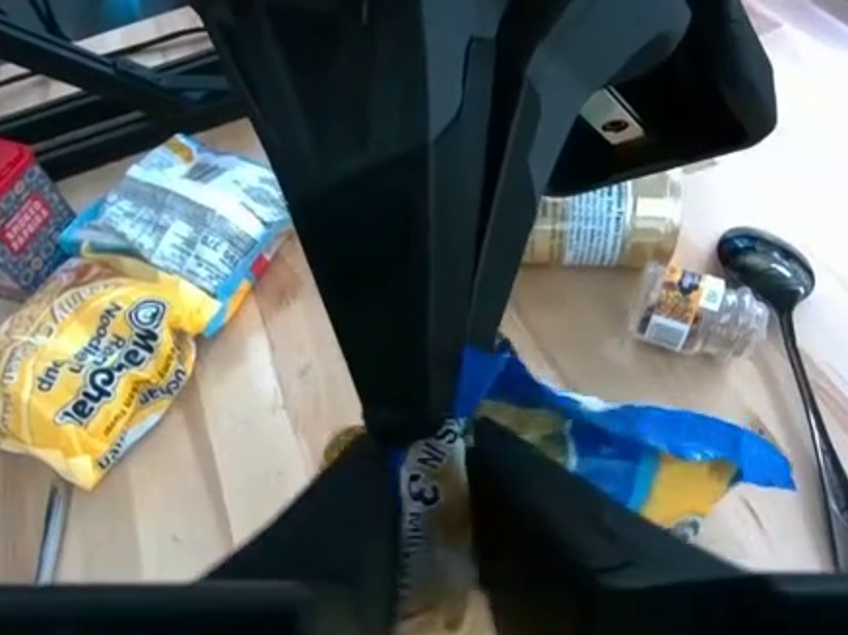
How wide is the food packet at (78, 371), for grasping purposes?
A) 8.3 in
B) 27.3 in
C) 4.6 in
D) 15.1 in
C
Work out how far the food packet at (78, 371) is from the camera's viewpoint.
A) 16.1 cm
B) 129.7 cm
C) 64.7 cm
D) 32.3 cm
D
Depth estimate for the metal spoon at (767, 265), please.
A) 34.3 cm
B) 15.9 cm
A
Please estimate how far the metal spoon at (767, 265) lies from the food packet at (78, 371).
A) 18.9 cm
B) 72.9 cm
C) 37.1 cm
C
